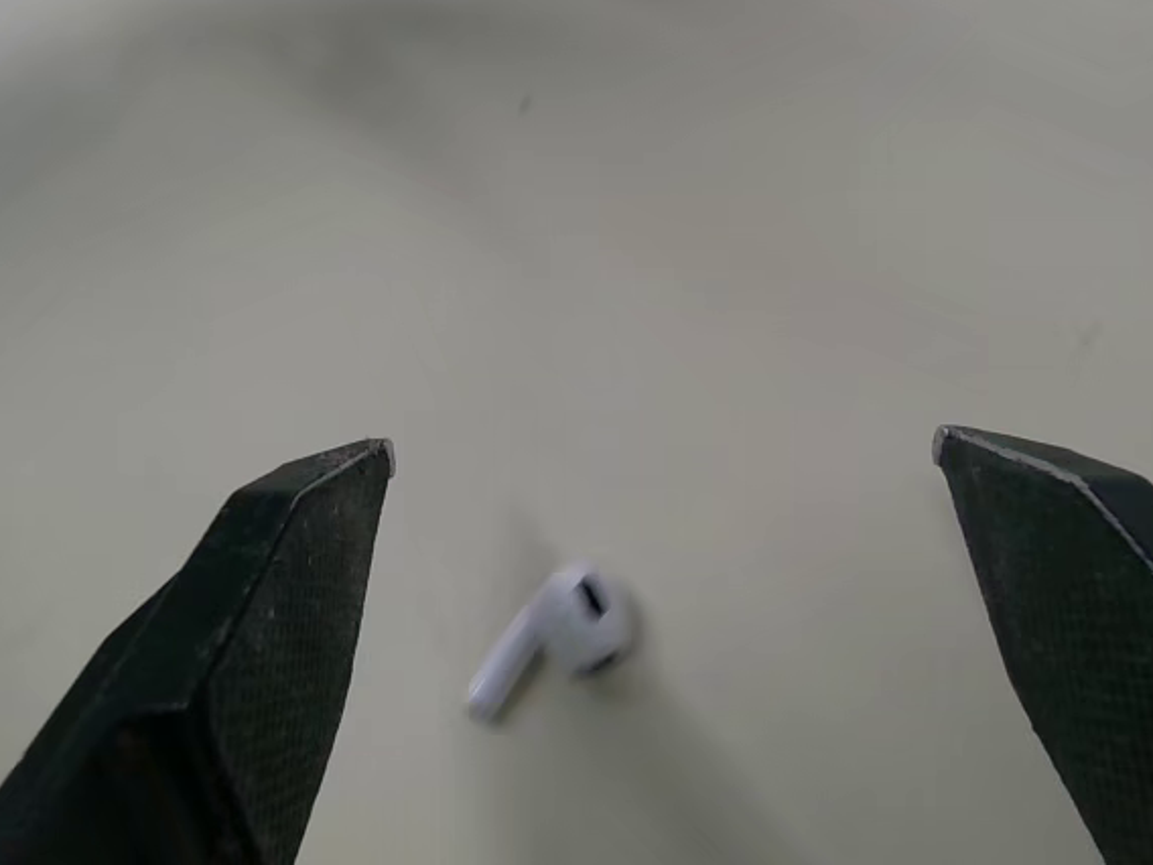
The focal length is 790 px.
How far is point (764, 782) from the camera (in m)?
0.108
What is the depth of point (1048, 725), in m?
0.077
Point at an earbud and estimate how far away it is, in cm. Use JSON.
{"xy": [555, 634], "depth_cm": 13.6}
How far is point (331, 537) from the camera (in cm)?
8.2
